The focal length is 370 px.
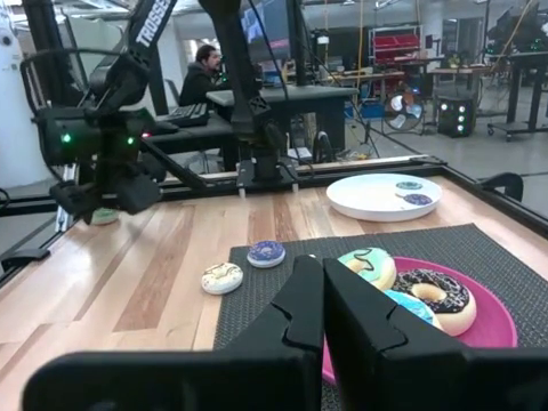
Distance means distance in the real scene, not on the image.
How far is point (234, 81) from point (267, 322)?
0.65 metres

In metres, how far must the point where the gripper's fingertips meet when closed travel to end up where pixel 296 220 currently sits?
0.50

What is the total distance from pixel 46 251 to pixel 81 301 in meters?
0.18

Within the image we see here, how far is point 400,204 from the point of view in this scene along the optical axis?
58.9 centimetres

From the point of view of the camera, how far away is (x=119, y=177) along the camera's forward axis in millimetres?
569

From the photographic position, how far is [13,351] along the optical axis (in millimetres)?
370

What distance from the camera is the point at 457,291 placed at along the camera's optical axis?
33.4cm

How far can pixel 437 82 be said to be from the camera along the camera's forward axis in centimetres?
365.7

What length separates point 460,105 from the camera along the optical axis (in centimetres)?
364.5

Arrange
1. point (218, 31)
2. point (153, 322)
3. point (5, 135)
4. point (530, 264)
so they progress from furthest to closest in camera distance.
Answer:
1. point (5, 135)
2. point (218, 31)
3. point (530, 264)
4. point (153, 322)

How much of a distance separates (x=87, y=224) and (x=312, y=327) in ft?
2.16

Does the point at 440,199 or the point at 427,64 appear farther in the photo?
the point at 427,64

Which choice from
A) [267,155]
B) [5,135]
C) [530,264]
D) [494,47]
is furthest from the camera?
[494,47]

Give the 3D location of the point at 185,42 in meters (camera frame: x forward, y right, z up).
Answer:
(2.762, -0.649, 1.196)

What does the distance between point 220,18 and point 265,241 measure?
37.9cm

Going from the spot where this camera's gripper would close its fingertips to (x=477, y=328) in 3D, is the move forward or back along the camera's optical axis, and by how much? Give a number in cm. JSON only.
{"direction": "forward", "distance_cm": 20.7}

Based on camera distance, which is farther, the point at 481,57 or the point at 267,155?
the point at 481,57

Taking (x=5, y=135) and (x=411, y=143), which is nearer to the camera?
(x=5, y=135)

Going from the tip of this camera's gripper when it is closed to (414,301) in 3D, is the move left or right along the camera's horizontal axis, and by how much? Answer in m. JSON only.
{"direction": "right", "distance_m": 0.100}

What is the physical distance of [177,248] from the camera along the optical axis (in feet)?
1.80

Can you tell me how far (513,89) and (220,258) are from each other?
413.1 cm

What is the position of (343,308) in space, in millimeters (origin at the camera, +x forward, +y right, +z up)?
(79, 15, -22)

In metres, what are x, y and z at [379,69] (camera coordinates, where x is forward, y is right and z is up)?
(3.572, 1.023, 1.318)

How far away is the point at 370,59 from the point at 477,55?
1.09 metres

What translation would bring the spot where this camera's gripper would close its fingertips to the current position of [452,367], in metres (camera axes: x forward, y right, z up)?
(-0.071, 0.005, 0.002)

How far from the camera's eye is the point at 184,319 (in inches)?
15.43

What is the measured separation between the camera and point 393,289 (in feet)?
1.13
